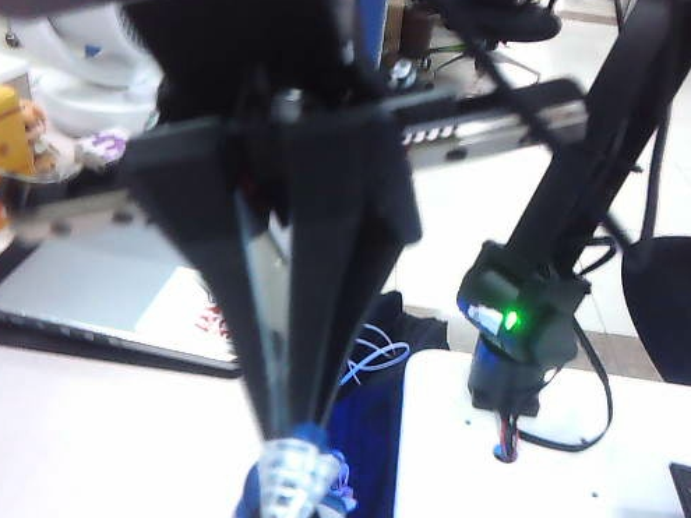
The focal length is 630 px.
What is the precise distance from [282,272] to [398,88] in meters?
0.063

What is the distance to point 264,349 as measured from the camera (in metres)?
0.151

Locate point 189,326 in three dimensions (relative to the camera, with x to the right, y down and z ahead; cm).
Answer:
(-13.4, 5.7, 54.5)

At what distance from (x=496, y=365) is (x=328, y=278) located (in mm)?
367

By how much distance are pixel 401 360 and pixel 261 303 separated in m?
0.925

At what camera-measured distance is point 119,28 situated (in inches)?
31.26

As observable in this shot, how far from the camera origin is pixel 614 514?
46.2 cm

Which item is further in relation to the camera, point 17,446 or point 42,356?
point 42,356

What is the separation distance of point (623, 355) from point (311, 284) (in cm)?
170.8

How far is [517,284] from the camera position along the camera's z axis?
0.450 meters

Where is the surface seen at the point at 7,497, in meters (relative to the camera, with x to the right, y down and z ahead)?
(-0.224, 0.158, 0.425)

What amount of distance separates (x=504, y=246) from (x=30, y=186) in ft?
1.126

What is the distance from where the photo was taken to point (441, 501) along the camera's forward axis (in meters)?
0.456

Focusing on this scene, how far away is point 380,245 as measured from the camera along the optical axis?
0.631ft

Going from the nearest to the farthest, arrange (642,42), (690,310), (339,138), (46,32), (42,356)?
(339,138), (642,42), (42,356), (46,32), (690,310)

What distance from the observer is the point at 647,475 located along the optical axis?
49.3 centimetres

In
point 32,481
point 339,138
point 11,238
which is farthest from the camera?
point 11,238

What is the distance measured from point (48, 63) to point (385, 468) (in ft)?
2.707

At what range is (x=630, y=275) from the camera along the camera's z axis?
1192mm

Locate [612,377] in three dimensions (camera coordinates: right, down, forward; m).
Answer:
(0.241, 0.107, 0.575)

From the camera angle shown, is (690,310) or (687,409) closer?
(687,409)

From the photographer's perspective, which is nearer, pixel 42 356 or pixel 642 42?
pixel 642 42

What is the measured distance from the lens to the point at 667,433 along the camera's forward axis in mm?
529
